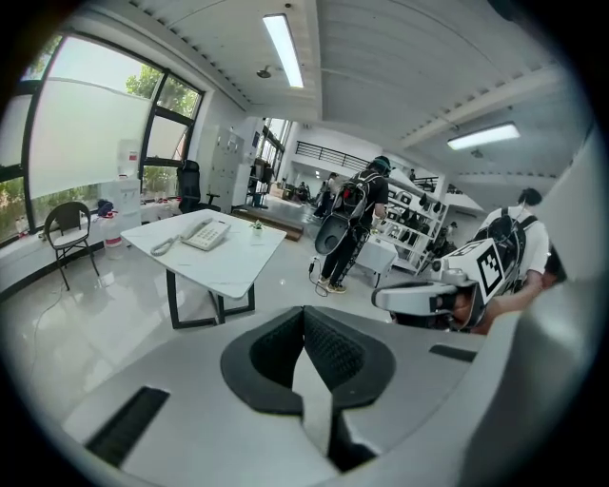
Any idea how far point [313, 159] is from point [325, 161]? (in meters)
0.44 m

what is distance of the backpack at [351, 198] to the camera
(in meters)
1.30 m

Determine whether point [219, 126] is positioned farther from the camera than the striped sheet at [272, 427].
I'd need a view that shows the striped sheet, and this one doesn't.

